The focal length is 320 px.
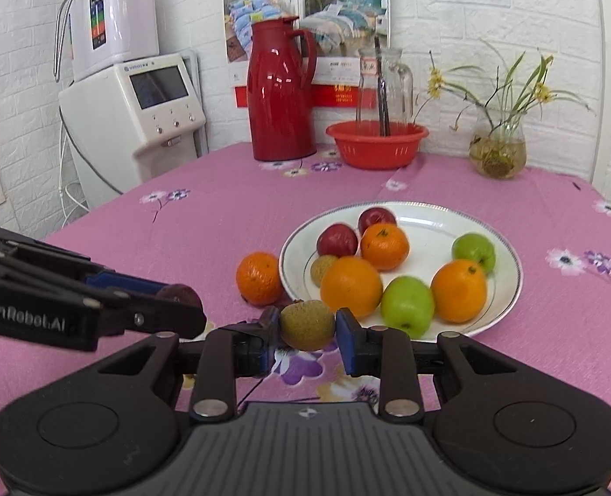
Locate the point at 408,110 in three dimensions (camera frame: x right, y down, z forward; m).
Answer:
(0.171, -0.229, 0.490)

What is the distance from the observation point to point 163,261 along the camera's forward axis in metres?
0.339

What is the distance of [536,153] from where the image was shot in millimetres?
502

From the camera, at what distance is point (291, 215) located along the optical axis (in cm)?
41.0

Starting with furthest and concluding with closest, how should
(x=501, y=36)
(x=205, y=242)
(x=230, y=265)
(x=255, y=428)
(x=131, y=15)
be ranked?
(x=131, y=15)
(x=501, y=36)
(x=205, y=242)
(x=230, y=265)
(x=255, y=428)

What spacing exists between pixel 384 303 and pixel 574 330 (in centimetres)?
16.7

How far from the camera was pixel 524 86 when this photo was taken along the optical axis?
44.8 centimetres

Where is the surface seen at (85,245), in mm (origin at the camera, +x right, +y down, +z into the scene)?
(-313, -1, 388)

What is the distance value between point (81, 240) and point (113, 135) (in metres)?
0.413

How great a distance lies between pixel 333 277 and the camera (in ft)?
0.730

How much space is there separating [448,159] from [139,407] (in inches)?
25.14

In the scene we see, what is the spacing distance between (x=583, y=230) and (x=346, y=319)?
396mm

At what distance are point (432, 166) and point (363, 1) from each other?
349 millimetres

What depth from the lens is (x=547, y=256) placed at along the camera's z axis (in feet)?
0.909

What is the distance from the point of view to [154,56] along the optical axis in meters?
0.688

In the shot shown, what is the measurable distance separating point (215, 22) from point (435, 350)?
862 millimetres

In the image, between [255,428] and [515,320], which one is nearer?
[255,428]

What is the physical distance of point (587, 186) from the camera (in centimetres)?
42.6

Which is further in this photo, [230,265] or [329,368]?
[230,265]

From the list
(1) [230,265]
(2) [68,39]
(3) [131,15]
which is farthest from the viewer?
(2) [68,39]

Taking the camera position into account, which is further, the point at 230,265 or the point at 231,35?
the point at 231,35

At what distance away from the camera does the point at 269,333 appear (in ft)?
0.353

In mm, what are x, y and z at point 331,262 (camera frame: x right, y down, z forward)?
(21, 12, 258)
